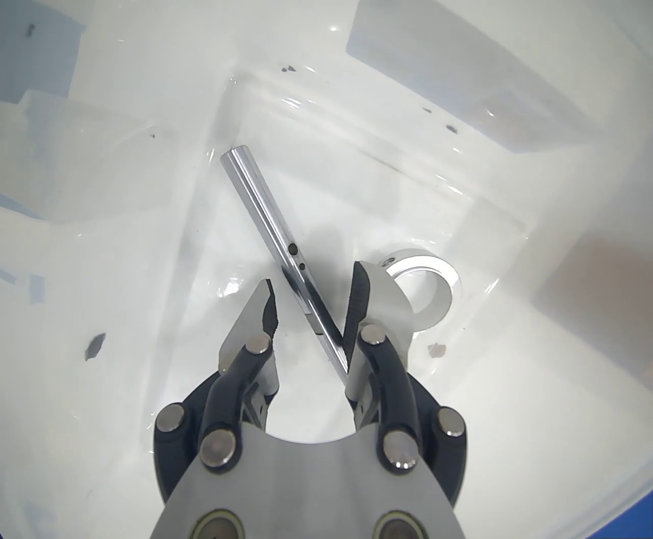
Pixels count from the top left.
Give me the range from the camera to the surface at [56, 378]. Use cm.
About 16.4cm

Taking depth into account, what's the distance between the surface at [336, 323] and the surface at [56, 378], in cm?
About 19.8cm

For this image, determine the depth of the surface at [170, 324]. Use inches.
About 6.0in

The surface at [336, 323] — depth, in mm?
About 152mm

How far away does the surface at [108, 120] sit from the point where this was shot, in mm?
About 107mm

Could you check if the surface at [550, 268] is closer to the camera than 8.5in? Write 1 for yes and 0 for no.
1

